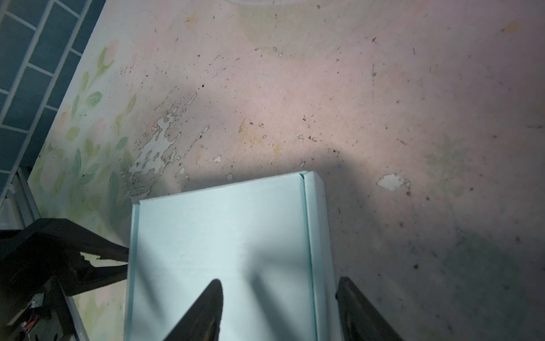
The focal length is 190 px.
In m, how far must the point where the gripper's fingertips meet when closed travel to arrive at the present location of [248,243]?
0.029

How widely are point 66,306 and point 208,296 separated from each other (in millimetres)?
325

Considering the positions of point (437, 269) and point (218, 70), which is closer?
point (437, 269)

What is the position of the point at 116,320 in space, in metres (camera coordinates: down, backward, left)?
(0.147, -0.212, 0.178)

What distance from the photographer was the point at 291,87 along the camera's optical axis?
0.547 ft

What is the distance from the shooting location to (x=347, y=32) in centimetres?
15.3

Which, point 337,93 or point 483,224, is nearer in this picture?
point 483,224

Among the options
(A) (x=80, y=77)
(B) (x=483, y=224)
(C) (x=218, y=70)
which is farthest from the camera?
(A) (x=80, y=77)

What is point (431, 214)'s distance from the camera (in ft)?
0.373

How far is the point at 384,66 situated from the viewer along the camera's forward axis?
0.137m

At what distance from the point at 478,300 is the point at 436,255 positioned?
2.5cm

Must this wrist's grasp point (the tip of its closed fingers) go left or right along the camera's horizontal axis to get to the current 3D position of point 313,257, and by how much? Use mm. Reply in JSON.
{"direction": "right", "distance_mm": 20}

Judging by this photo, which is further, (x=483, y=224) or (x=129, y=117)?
(x=129, y=117)

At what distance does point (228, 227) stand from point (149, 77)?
0.255 metres

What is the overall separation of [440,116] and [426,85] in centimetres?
2.1

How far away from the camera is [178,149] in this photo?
0.703 ft

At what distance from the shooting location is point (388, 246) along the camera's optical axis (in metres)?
0.120

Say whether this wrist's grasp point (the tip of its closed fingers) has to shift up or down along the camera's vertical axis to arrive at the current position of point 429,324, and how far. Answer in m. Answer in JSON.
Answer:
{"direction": "down", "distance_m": 0.025}

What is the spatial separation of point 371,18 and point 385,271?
0.170 meters

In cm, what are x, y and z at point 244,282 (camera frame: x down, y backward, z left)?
(5.6, -11.1, 1.9)

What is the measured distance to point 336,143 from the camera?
143mm

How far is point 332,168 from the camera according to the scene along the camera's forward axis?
0.463ft

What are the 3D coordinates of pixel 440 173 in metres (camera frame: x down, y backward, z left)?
(-0.003, -0.115, -0.097)

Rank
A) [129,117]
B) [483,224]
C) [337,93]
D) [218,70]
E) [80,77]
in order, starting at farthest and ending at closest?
[80,77]
[129,117]
[218,70]
[337,93]
[483,224]

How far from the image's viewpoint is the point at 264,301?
0.105 meters

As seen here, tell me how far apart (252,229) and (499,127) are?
149mm

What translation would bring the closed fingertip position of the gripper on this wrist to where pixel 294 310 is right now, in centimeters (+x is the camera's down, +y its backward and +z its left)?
(1.3, -0.4, -1.0)
